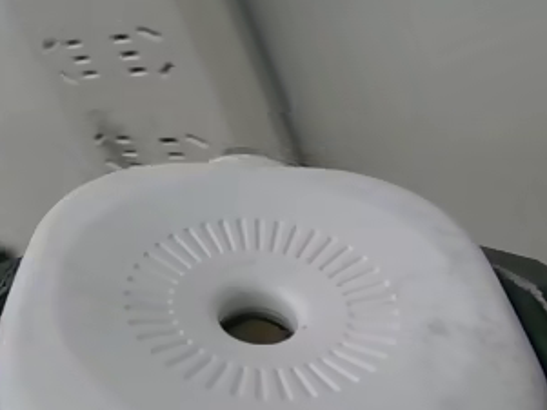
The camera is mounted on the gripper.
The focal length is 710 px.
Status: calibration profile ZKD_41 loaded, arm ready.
Given 2.3 inches, is the point at 264,200 nearer the camera than that?
Answer: no
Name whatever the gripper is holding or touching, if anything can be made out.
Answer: Not clear from this view
How big is the depth gap between the point at 424,68 and the point at 84,195? I need it in inches.
Answer: 5.6 inches
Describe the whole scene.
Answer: A smooth white object with rounded corners fills the lower part of the view, with a round hole ringed by short radial ridges. Behind it are plain grey surfaces, and the one at the upper left has groups of small slots. Dark parts show at the left and right edges.
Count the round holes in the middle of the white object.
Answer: There is one round hole.
Say which is nearer to the lens: the point at 260,390 or the point at 304,109.
Answer: the point at 260,390
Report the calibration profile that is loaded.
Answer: The loaded calibration profile is ZKD_41.
what is the distance from camera to the point at 326,0 minus the distance to the point at 333,240
I need it in inches.
Answer: 5.8 inches
